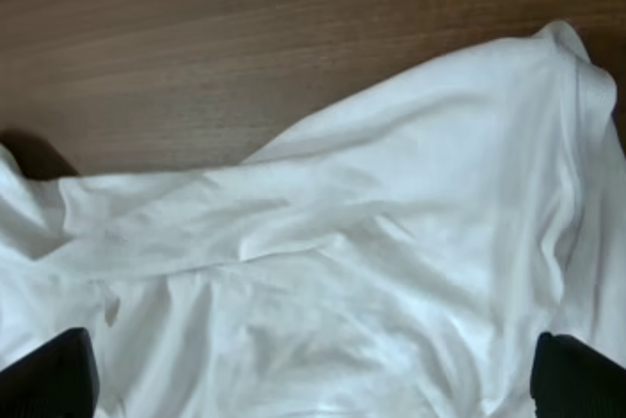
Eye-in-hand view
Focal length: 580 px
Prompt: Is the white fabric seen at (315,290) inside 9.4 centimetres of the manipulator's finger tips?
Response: Nope.

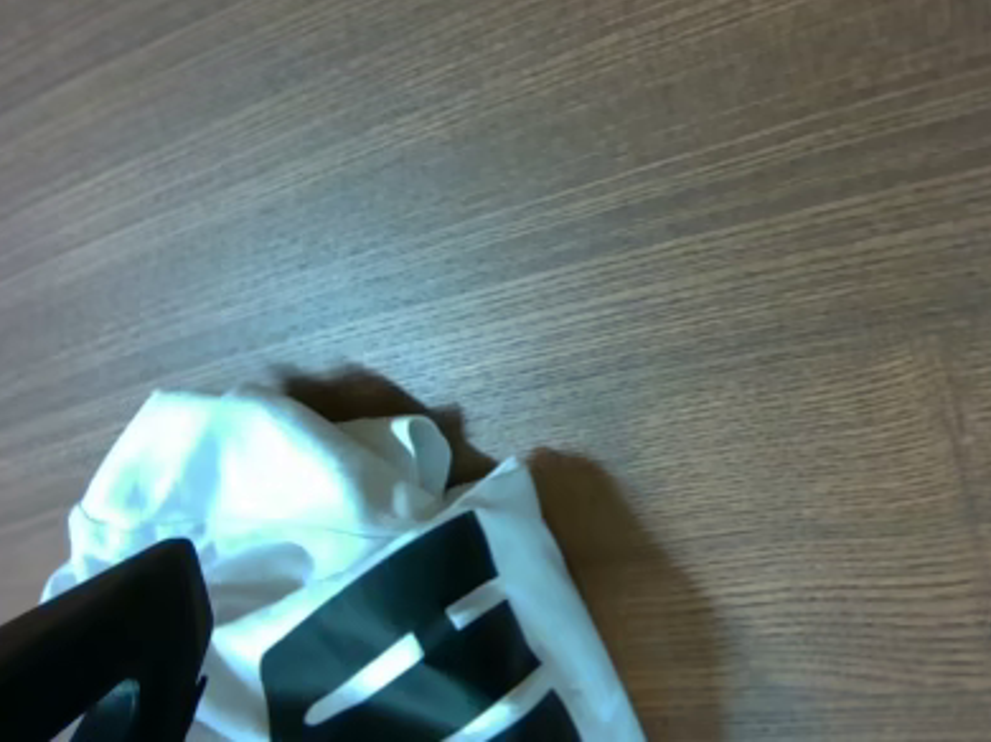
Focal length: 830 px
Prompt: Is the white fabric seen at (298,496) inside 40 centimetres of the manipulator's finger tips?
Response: Yep.

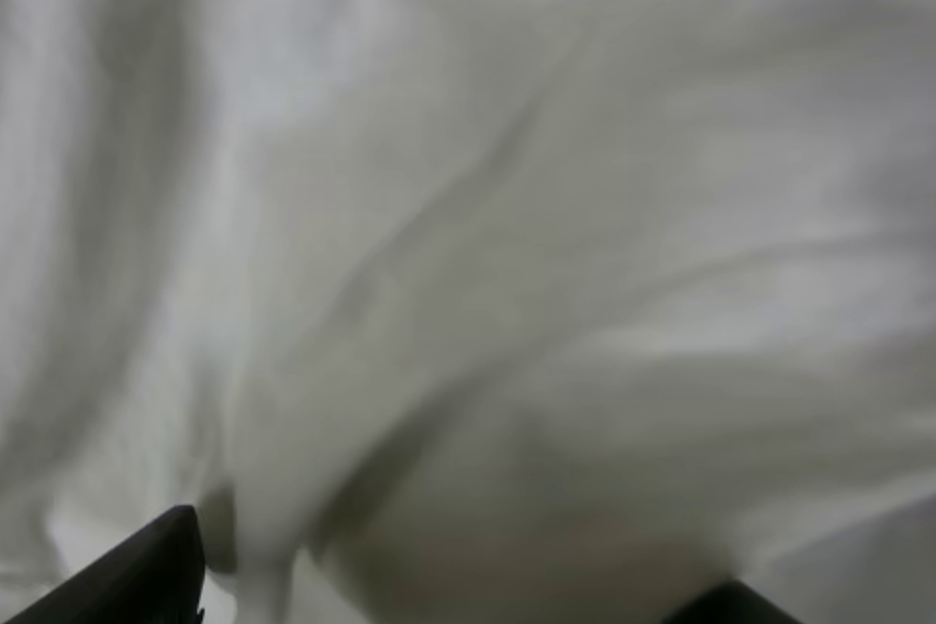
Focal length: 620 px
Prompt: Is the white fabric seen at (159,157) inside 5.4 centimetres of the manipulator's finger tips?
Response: Nope.

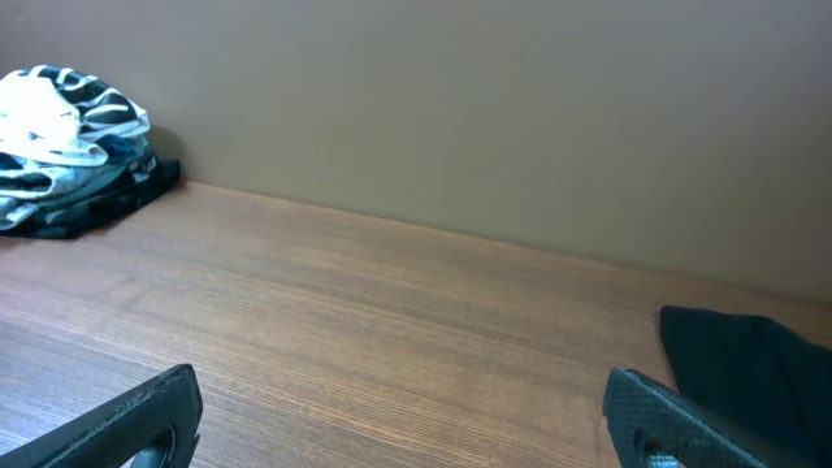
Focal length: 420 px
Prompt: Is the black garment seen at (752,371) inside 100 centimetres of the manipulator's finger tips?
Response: Yep.

